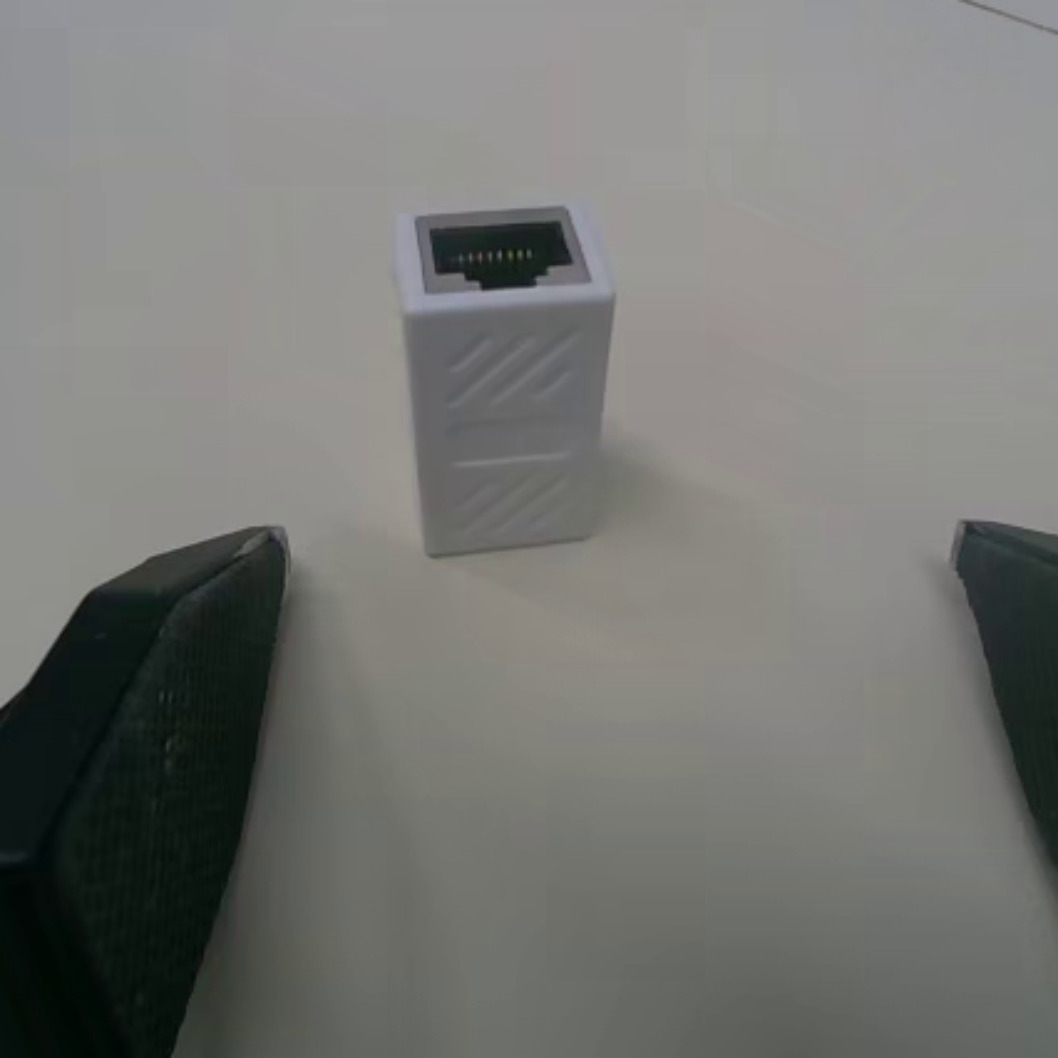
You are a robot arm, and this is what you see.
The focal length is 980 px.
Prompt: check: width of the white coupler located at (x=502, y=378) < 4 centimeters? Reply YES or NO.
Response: YES

